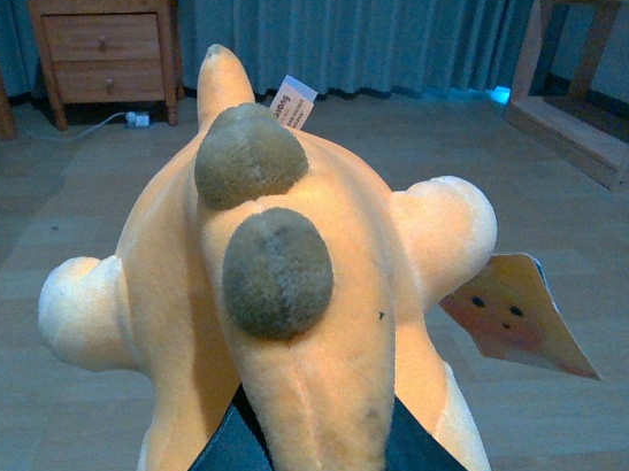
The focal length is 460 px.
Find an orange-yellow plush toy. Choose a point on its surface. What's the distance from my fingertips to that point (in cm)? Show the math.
Where the fingertips would meet: at (297, 329), depth ≈ 10.0 cm
Orange-yellow plush toy: at (284, 292), depth ≈ 6.6 cm
Forward = object depth − fingertip depth = 6.6 − 10.0 = -3.4 cm
Right of the fingertips ≈ -0.5 cm
Down from the fingertips ≈ -1.3 cm
Total distance = √(forward² + right² + down²) = √((-3.4)² + (-0.5)² + (-1.3)²) = 3.7 cm
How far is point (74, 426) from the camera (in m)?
0.698
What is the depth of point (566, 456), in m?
0.643
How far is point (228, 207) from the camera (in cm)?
7.8
